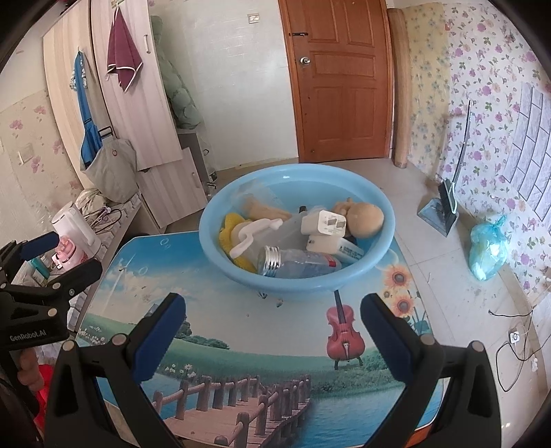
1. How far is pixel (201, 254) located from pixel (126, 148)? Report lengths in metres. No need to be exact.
0.81 metres.
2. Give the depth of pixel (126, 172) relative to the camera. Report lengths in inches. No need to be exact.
31 inches.
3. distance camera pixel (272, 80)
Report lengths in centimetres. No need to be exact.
121 centimetres.
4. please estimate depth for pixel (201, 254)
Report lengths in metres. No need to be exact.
0.35 metres.
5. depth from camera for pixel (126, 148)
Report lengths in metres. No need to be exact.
0.75 metres.
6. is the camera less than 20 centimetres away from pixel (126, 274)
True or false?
False.
